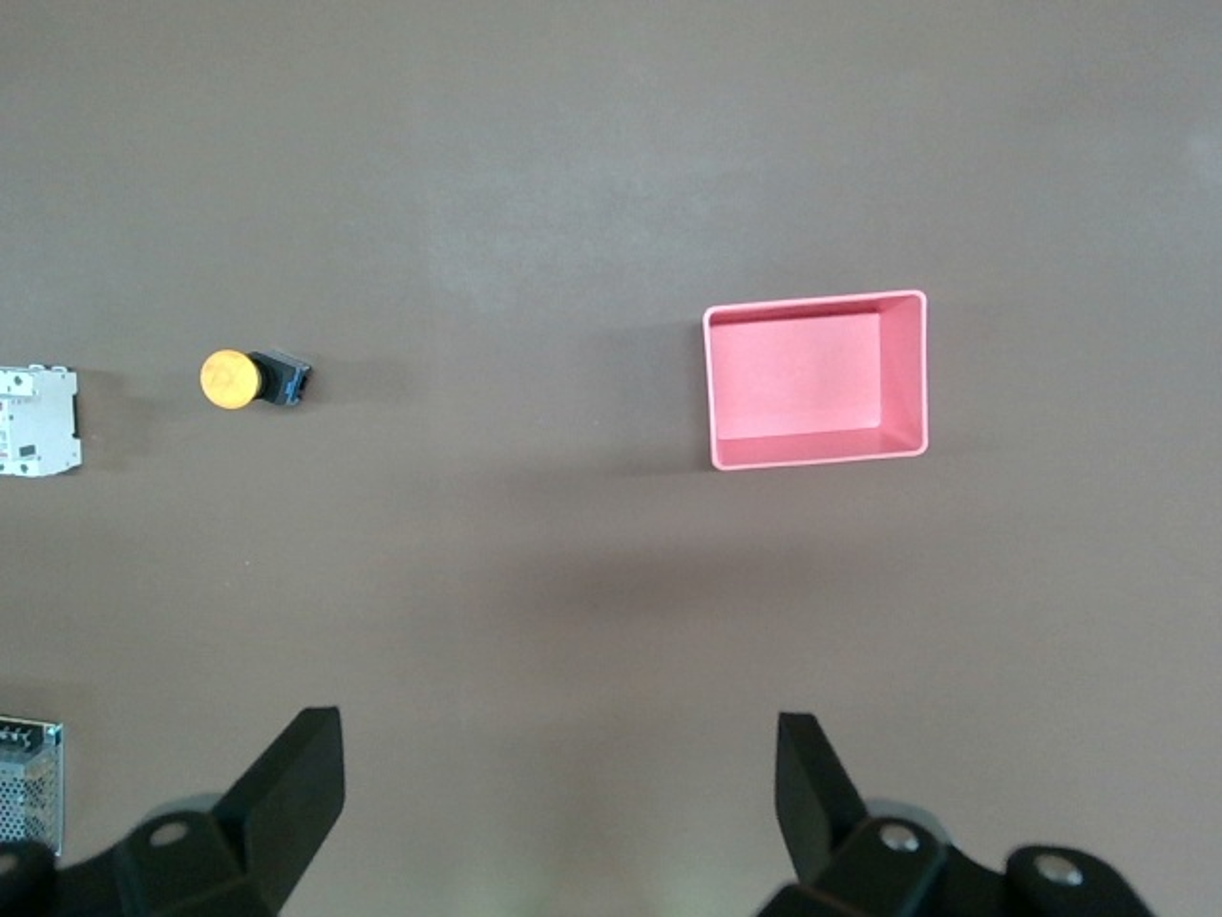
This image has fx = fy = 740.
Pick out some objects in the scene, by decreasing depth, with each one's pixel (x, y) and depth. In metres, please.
- pink plastic bin: [837, 379]; 0.552 m
- white electrical contactor: [39, 438]; 0.543 m

